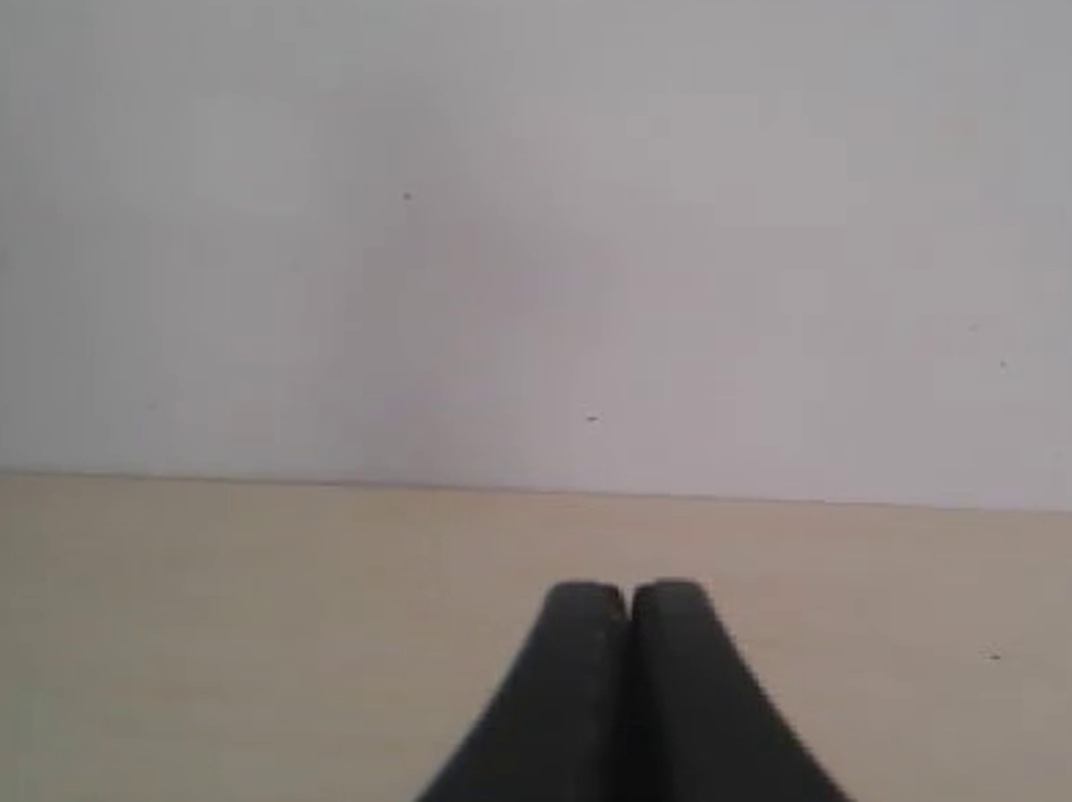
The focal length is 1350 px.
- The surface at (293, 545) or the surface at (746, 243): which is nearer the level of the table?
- the surface at (293, 545)
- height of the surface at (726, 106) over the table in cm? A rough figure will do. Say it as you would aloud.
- twenty-one centimetres
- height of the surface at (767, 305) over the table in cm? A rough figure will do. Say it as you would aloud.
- eleven centimetres
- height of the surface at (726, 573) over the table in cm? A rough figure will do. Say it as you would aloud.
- zero centimetres
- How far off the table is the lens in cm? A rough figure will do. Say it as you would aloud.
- thirty-one centimetres
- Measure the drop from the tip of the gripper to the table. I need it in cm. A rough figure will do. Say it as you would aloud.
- twenty-five centimetres
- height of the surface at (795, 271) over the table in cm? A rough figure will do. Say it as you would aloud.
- twelve centimetres
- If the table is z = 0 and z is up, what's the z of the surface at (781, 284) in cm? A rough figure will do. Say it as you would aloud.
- twelve centimetres
